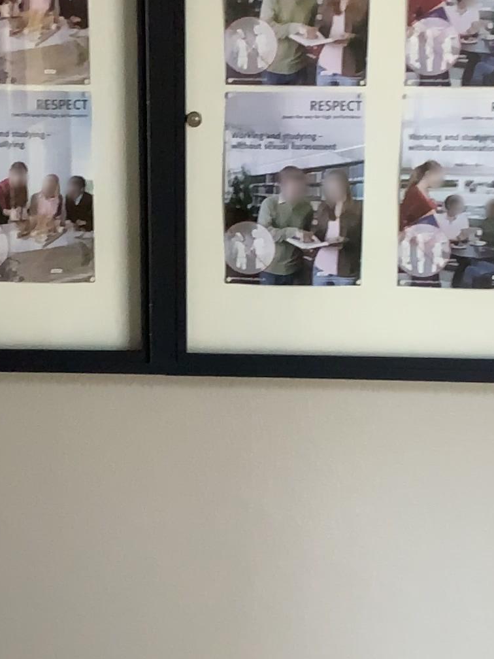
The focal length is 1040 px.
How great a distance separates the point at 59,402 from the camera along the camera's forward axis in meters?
2.37

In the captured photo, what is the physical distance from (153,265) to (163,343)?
178mm

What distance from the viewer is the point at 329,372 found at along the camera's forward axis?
233 centimetres

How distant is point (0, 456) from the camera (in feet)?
7.92

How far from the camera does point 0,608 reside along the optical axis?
8.26 ft

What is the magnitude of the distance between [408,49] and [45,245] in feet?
2.90

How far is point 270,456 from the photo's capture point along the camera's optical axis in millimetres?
2387

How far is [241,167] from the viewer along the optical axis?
2196mm

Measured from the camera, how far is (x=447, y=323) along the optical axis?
228cm

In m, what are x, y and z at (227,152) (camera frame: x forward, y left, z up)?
(2.19, 0.04, 0.38)

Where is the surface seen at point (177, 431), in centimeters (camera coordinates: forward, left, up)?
(238, 16, -23)

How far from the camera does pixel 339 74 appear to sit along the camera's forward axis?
2.13 meters

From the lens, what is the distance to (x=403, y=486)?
239 centimetres

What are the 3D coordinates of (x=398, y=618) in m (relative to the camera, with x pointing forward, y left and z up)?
(2.49, -0.35, -0.66)
